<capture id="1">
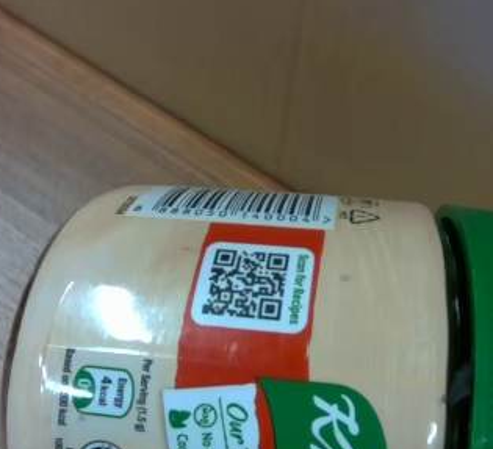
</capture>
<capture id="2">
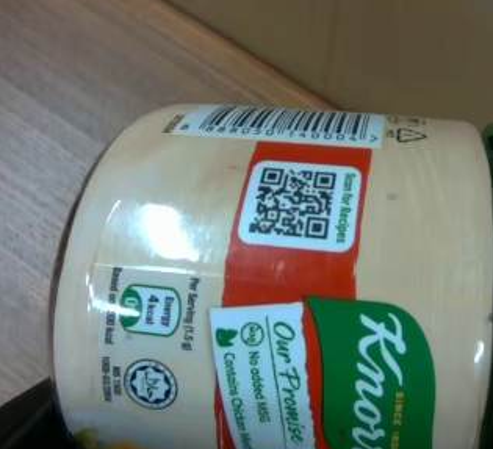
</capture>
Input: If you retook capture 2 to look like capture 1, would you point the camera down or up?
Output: up
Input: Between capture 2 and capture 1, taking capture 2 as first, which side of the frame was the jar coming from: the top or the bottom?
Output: the top
